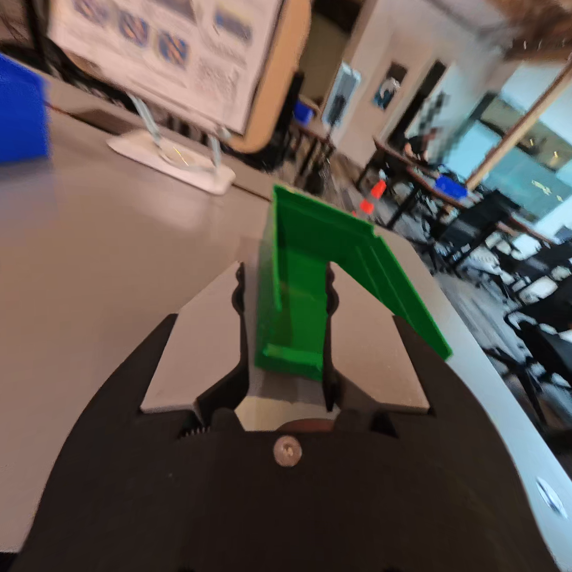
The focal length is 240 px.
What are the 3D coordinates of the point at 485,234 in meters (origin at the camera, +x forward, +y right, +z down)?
(2.653, 2.205, -0.571)

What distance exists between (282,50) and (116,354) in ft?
1.57

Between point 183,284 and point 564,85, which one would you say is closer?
point 183,284

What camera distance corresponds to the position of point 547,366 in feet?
4.86

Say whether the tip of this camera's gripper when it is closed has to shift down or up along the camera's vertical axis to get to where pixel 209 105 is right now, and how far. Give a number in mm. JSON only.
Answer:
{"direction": "up", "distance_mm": 282}

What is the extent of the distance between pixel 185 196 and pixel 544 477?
71.1 centimetres

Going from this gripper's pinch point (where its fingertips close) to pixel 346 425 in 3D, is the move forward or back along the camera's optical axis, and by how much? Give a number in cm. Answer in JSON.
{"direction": "back", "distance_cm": 9.5}

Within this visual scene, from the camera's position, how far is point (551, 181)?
4819mm

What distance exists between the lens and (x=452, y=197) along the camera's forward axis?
2.60 m

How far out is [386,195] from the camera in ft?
16.40

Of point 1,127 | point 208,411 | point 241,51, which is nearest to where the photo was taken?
point 208,411

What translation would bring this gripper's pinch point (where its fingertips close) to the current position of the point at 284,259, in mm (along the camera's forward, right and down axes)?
(291, -2, -34)

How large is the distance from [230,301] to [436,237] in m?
3.16

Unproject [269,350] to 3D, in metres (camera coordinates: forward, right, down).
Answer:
(0.226, -0.016, 0.061)

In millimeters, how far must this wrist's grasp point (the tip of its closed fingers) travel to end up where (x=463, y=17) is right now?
7534

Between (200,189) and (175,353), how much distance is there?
49.7 cm

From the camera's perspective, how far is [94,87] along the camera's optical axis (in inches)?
68.36

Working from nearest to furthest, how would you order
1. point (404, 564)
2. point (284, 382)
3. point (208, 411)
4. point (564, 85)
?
1. point (404, 564)
2. point (208, 411)
3. point (284, 382)
4. point (564, 85)

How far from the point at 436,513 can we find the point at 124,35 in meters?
0.58

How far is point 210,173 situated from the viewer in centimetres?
55.6

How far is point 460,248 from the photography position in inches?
110.65

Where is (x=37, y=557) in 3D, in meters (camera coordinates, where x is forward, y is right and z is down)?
(0.040, -0.041, 0.045)

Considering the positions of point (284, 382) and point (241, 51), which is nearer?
point (284, 382)

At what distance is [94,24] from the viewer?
1.143ft

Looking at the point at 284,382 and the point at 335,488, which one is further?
the point at 284,382

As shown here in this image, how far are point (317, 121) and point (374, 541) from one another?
3.19 metres

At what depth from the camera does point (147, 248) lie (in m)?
0.33
